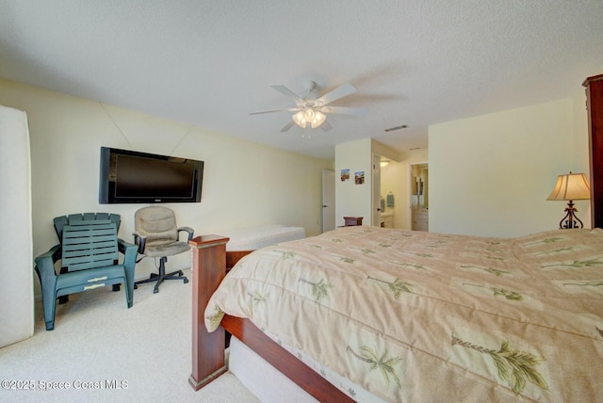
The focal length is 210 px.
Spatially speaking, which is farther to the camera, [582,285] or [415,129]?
[415,129]

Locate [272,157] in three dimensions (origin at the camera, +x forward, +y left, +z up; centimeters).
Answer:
(495, 67, 103)

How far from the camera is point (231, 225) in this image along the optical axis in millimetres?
4148

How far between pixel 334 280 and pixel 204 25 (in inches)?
76.1

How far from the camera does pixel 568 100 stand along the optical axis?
2.62m

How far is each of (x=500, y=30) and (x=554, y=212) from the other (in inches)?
102

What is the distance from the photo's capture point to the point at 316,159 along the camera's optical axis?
614 cm

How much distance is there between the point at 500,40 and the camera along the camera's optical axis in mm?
1657

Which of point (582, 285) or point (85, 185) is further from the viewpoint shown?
point (85, 185)

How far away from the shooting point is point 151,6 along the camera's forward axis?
4.57ft

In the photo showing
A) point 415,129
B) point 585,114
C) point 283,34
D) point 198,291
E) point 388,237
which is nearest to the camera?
point 198,291

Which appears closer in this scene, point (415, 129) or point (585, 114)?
point (585, 114)

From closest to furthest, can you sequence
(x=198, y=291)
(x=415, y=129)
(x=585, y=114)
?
1. (x=198, y=291)
2. (x=585, y=114)
3. (x=415, y=129)

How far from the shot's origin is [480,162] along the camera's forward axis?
3199mm

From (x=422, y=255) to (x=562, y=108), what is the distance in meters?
3.24

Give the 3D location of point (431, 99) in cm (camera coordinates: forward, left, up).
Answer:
(264, -163, 128)

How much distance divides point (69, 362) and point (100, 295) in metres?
1.27

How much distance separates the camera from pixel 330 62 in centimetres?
192

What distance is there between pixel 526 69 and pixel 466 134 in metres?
1.35

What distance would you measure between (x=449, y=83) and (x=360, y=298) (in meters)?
2.60

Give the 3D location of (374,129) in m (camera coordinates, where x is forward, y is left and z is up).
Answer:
(3.73, -1.29, 1.28)

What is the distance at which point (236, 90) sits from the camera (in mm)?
2426

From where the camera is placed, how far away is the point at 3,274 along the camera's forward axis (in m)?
1.65
